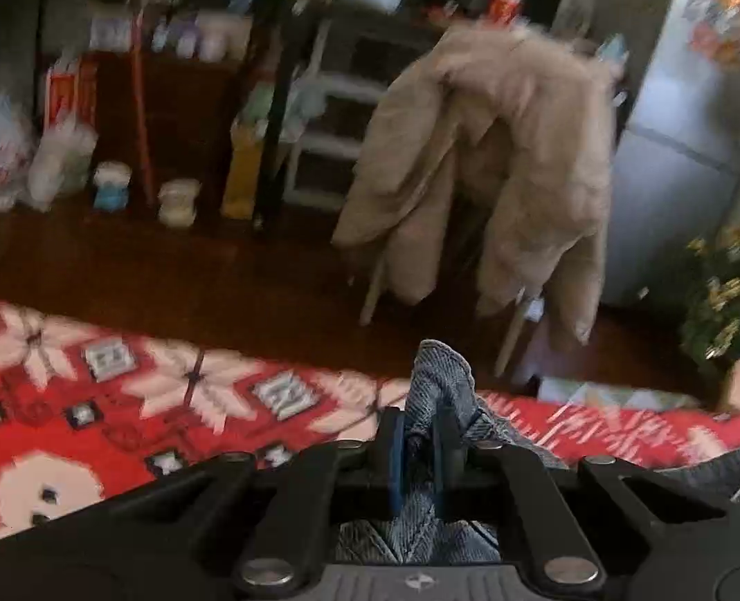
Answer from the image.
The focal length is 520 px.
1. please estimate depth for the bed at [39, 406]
Around 28 centimeters.
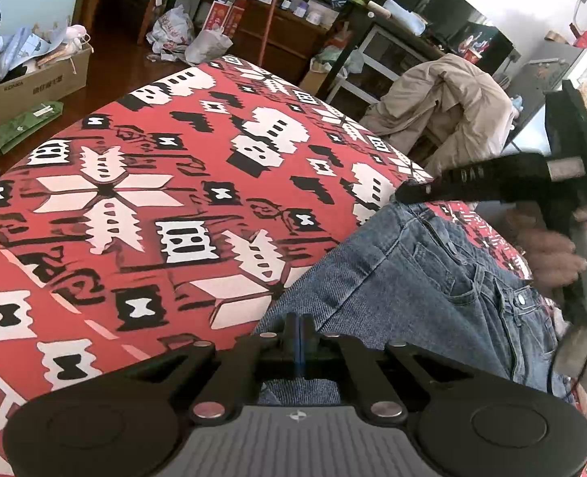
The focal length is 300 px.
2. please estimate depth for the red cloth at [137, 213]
Around 17 centimeters.
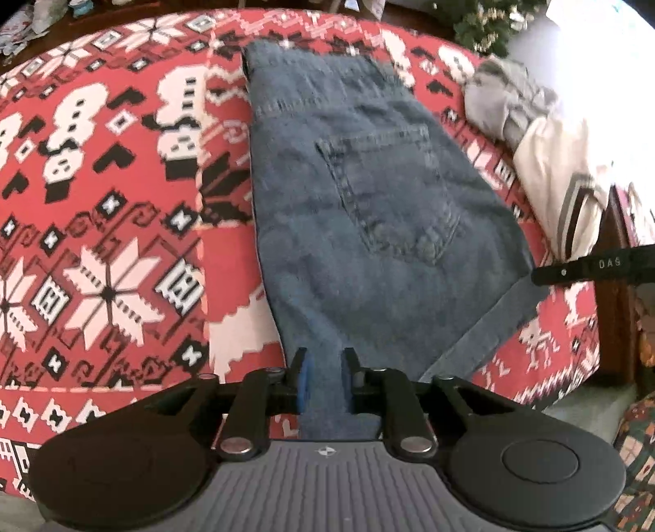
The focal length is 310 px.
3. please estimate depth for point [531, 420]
Around 6 centimeters.
